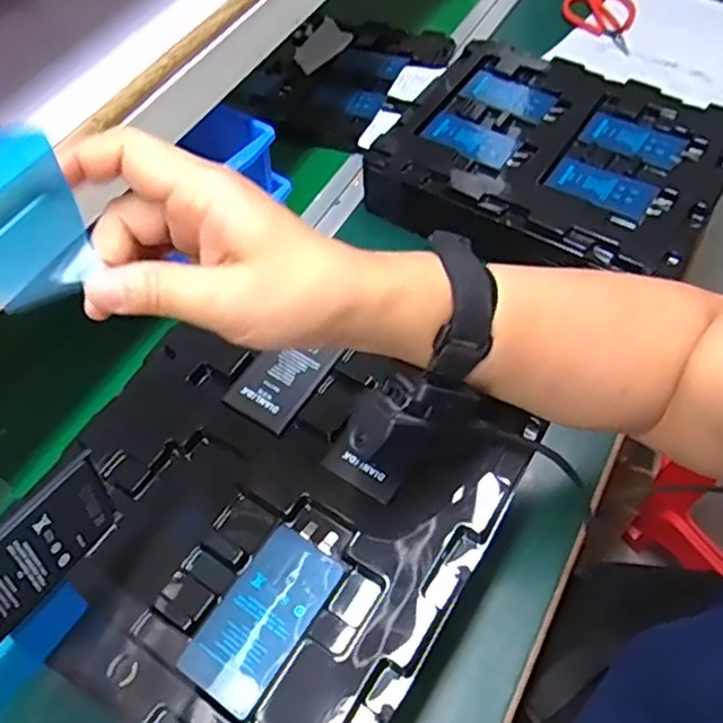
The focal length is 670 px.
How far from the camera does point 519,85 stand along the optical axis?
0.650m

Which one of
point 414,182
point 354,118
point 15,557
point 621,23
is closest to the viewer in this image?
point 15,557

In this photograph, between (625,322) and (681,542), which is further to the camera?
(681,542)

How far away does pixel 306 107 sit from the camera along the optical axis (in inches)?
29.06

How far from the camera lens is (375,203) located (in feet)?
2.068

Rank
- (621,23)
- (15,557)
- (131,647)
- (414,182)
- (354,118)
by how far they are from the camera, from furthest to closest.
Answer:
(621,23), (354,118), (414,182), (131,647), (15,557)

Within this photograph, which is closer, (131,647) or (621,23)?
(131,647)

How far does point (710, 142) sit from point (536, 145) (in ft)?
0.481

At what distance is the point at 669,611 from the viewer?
52.9 centimetres

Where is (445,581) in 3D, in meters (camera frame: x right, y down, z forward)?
(0.042, 0.110, 0.339)

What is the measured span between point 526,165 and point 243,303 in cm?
39.9

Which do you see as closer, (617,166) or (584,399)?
(584,399)

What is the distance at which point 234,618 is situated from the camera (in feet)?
1.081

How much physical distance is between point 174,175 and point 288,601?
208 millimetres

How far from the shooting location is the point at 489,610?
1.454 ft

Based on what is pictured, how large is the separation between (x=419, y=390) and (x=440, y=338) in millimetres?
25

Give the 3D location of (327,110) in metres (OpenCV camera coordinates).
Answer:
(-0.038, -0.275, 0.733)

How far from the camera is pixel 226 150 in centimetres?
55.8

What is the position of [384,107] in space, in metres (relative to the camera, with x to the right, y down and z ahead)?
(0.025, -0.276, 0.729)

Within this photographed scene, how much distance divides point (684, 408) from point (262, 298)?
22.5cm

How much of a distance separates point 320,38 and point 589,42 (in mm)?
314

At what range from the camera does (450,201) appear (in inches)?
22.83

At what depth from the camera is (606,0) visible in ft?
2.674
